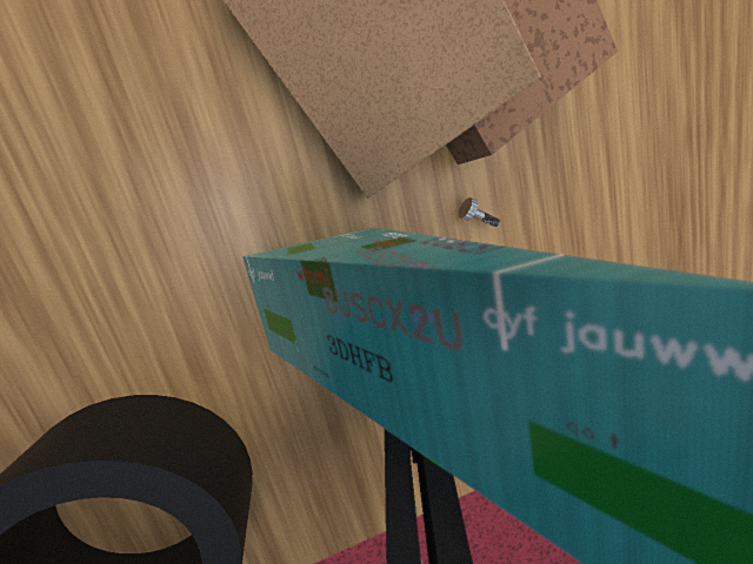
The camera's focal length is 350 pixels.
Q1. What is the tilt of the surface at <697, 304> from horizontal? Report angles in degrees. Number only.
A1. 67

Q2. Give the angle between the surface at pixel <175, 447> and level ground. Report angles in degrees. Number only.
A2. 90

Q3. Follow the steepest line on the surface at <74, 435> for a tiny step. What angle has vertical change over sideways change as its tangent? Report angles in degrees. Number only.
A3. 90

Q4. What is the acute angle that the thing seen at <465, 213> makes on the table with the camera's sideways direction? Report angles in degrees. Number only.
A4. 22

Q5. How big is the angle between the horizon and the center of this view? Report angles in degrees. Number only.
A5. 72

